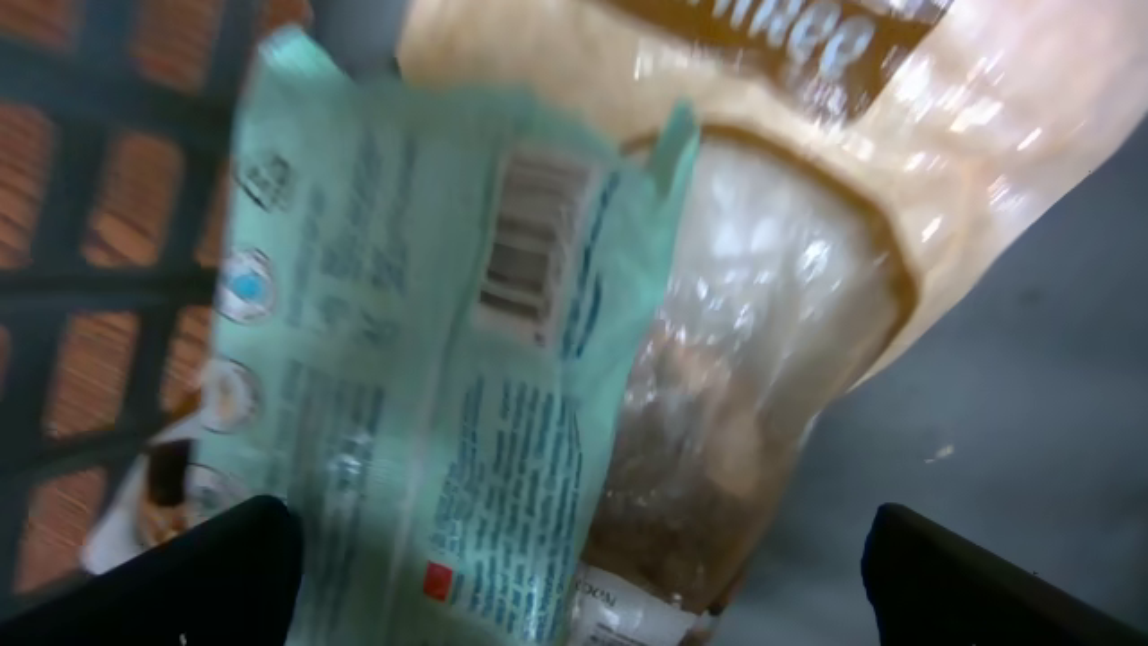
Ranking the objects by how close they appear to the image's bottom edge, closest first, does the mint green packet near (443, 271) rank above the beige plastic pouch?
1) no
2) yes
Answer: 2)
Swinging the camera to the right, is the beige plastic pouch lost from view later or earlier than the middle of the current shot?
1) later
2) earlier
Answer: 1)
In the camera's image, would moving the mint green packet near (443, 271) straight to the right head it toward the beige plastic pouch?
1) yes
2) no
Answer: 1)
